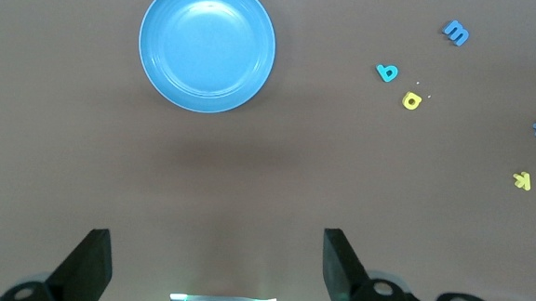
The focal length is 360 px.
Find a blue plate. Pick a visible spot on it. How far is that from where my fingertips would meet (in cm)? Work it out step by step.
Where the fingertips would meet: at (218, 236), depth ≈ 16.4 cm
Blue plate: at (206, 33), depth ≈ 53.8 cm
Ahead = object depth − fingertip depth = 53.8 − 16.4 = 37.4 cm
Right of the fingertips ≈ -4.2 cm
Down from the fingertips ≈ -16.2 cm
Distance = √(ahead² + right² + down²) = √(37.4² + (-4.2)² + (-16.2)²) = 41.0 cm
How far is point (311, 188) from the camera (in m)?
0.61
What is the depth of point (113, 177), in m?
0.60
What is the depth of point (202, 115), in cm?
57.5
